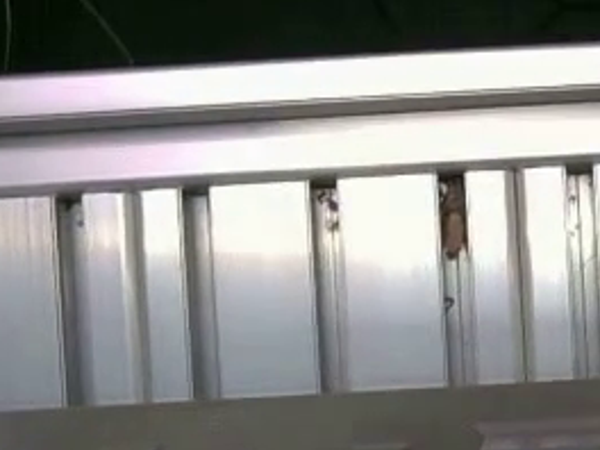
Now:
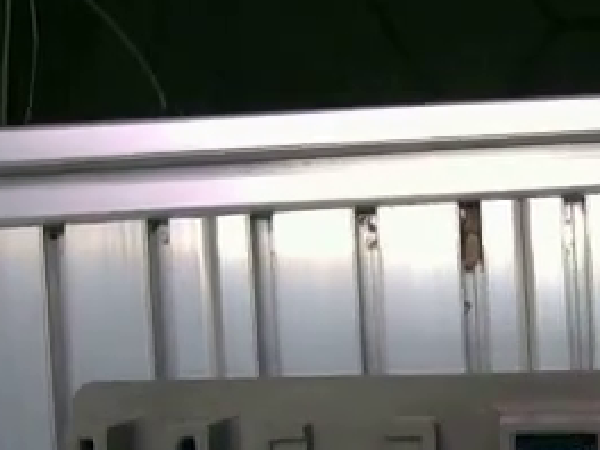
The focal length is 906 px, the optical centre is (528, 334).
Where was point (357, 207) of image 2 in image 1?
[314, 181]
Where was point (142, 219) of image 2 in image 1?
[49, 195]
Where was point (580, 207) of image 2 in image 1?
[587, 181]
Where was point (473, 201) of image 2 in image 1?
[456, 172]
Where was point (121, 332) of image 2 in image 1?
[26, 343]
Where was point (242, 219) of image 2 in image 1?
[172, 195]
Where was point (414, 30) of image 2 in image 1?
[408, 13]
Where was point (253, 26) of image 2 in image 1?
[237, 9]
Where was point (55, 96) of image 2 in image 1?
hidden
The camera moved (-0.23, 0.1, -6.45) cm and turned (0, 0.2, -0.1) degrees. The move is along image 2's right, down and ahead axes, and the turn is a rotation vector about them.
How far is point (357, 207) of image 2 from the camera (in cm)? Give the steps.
In image 1: (314, 181)
Lens distortion: small
Corrected for the turn = (314, 181) rotated by (0, -0.2, 0.1) degrees = (311, 180)
Parallax in x = 311 − 357 = -46 px
Pixels from centre = 311 − 528 = -217 px
Depth = (focal length × move right − pixels from centre × move ahead) ÷ parallax = (906 × (-0.23) − (-217) × (-6.45)) ÷ (-46) = (-208.38 − 1399.65) ÷ (-46) = -1608.03 ÷ (-46) = 35.0 cm
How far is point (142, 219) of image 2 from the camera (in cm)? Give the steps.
In image 1: (49, 195)
Lens distortion: small
Corrected for the turn = (49, 195) rotated by (0, -0.2, 0.1) degrees = (45, 194)
Parallax in x = 45 − 142 = -97 px
Pixels from centre = 45 − 528 = -483 px
Depth = (focal length × move right − pixels from centre × move ahead) ÷ parallax = (906 × (-0.23) − (-483) × (-6.45)) ÷ (-97) = (-208.38 − 3115.35) ÷ (-97) = -3323.73 ÷ (-97) = 34.3 cm
